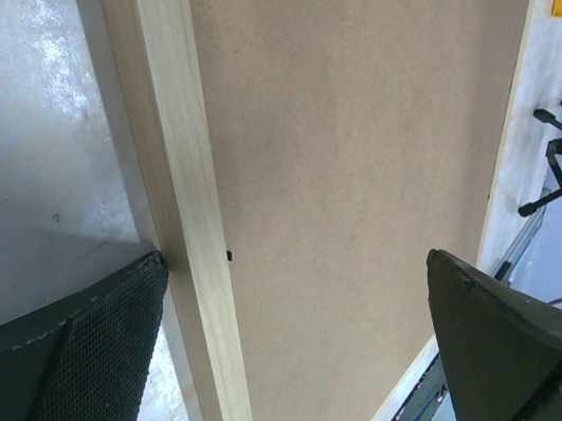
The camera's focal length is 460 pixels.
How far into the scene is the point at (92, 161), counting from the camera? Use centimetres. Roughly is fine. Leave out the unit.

12

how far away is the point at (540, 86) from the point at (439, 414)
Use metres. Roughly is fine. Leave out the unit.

0.43

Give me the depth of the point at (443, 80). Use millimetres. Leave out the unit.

273

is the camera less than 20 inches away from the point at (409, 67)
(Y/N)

Y.

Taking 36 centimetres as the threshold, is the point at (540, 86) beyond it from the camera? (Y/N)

Y.

